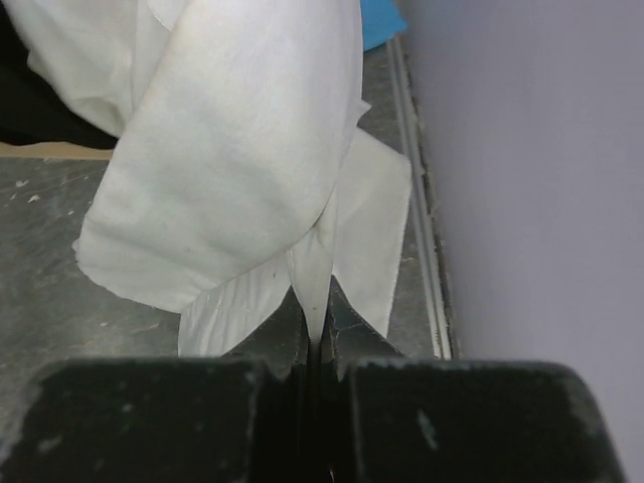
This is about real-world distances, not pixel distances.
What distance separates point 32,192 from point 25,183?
0.047 ft

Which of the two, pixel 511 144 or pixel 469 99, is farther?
pixel 469 99

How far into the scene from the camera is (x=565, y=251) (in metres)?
0.386

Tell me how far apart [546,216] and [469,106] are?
19.2 cm

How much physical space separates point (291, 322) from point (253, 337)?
0.48 inches

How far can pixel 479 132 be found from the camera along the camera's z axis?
498 mm

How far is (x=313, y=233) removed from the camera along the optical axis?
0.114m

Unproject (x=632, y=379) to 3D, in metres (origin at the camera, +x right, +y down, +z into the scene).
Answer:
(0.264, 0.117, 0.331)

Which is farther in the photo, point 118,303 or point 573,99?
point 118,303

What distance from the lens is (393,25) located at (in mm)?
616

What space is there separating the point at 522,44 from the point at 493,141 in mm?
107

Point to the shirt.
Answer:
(232, 151)

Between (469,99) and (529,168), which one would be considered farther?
(469,99)

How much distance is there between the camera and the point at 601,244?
0.347 metres

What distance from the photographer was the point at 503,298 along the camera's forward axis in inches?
18.90

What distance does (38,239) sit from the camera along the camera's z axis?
1.552 feet

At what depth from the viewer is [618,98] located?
0.321 meters

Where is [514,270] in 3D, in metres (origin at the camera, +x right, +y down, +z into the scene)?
(0.226, 0.032, 0.457)
